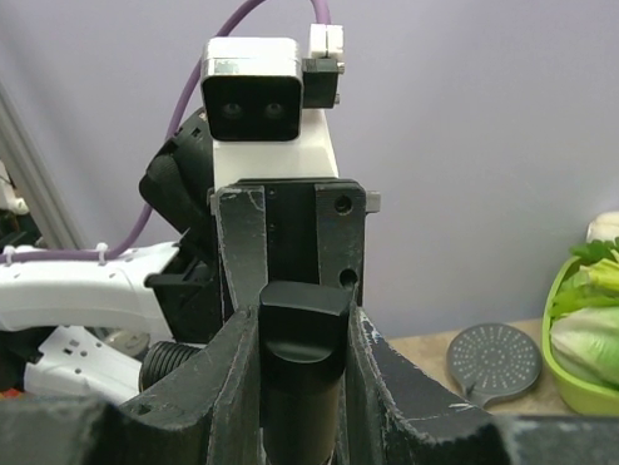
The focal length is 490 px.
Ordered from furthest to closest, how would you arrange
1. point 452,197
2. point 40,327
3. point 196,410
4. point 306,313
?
point 452,197, point 40,327, point 306,313, point 196,410

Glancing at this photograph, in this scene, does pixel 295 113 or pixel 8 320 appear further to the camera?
pixel 8 320

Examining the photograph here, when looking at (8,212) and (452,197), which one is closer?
(452,197)

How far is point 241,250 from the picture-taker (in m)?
0.209

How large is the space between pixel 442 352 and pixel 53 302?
0.525 metres

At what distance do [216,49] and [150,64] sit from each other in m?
0.439

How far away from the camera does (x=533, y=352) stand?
627 mm

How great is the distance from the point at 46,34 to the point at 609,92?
676 millimetres

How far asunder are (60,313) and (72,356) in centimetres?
7.6

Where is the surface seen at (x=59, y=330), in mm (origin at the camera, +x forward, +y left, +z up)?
(459, 236, -92)

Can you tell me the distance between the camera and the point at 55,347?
0.445 meters

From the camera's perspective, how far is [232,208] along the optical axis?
0.693 feet

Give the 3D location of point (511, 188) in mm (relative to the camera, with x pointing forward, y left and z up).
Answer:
(669, -274, 59)

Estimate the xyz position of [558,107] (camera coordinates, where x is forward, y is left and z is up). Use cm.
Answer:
(61.4, -30.8, 15.5)

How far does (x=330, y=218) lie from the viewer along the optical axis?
21.4 cm

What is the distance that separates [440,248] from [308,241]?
0.527 meters

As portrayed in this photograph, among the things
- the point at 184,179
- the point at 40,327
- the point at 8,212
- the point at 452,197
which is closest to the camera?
the point at 184,179

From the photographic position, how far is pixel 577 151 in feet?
2.105

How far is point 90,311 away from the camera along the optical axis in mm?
381

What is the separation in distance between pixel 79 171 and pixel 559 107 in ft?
2.055

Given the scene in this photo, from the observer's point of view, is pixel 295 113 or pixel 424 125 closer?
pixel 295 113

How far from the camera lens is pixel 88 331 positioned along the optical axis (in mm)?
474

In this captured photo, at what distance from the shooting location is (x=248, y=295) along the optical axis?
0.669ft
